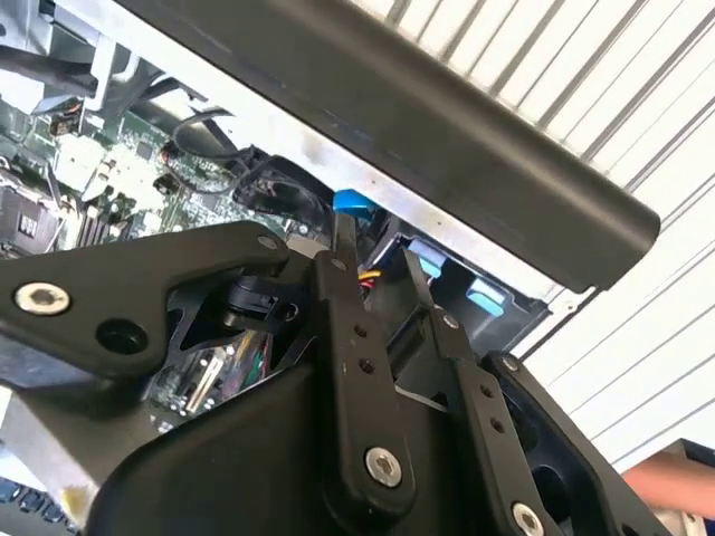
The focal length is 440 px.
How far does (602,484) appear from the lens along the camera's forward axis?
0.083 m

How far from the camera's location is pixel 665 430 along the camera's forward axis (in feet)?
1.363

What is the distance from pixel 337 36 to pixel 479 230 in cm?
8.0

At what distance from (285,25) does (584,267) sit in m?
0.131

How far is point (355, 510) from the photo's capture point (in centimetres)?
5.9

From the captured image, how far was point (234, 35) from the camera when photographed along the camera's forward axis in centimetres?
13.9

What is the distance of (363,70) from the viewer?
0.459 feet

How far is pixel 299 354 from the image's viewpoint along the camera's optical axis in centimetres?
10.2

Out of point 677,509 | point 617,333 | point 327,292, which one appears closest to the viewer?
point 327,292

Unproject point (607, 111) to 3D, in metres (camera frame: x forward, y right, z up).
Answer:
(0.287, 0.164, 0.103)

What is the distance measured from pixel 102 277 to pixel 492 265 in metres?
0.130

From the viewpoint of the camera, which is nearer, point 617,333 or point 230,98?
point 230,98

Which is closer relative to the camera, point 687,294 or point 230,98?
point 230,98

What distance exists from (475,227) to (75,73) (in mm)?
186

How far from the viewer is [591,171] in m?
0.153

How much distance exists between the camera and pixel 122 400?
65mm

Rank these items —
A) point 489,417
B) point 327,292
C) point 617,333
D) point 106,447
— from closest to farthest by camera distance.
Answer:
point 106,447
point 489,417
point 327,292
point 617,333

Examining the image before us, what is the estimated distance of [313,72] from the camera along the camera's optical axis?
141 mm

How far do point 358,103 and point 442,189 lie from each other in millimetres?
41

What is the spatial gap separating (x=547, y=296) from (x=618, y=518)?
100 mm

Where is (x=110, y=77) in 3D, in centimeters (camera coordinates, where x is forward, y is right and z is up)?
(16.2, -9.1, 7.0)

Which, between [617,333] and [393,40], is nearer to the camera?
[393,40]

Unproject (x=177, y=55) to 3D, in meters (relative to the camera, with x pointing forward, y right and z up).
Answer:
(0.145, -0.059, 0.070)
